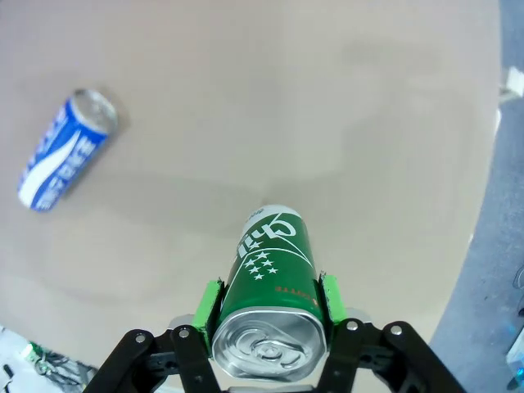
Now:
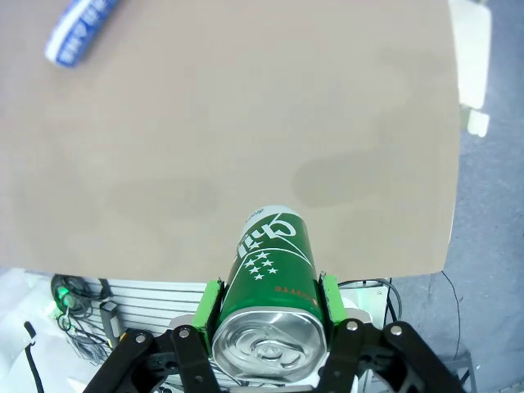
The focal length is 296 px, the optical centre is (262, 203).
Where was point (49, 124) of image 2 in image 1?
[30, 233]
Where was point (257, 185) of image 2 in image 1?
hidden
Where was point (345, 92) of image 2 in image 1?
[347, 296]
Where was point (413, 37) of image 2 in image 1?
[431, 251]
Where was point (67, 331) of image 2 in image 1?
[45, 373]
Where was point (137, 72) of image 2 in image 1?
[129, 228]
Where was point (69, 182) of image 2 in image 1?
[55, 291]
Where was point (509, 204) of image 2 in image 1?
[477, 273]
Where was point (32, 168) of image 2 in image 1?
[13, 261]
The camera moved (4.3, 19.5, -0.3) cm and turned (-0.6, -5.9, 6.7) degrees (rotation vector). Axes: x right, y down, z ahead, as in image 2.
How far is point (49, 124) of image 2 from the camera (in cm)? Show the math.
Same point in image 1: (30, 233)
Lens distortion: too large to triangulate
Estimated depth ≈ 36.1 cm
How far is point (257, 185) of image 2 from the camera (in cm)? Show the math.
Same point in image 1: hidden, so can't triangulate
Estimated depth ≈ 33.9 cm
